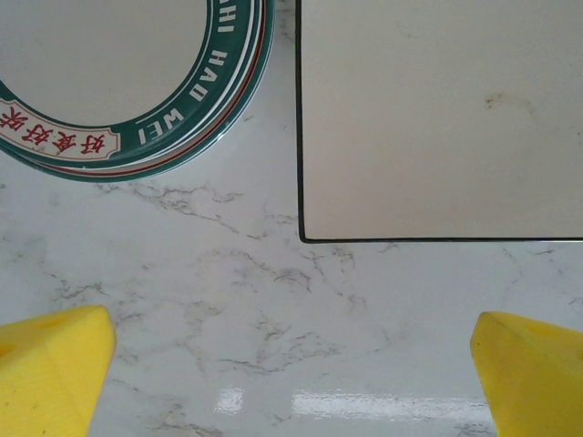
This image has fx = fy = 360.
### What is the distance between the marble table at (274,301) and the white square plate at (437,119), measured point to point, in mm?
Estimated: 162 mm.

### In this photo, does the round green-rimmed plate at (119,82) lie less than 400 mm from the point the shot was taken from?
yes

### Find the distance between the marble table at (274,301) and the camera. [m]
I'd estimate 0.241 m.

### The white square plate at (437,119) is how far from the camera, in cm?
It's 23.2 cm away.

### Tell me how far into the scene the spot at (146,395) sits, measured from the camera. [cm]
24.7 cm.

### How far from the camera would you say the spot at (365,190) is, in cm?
It's about 23.3 cm away.

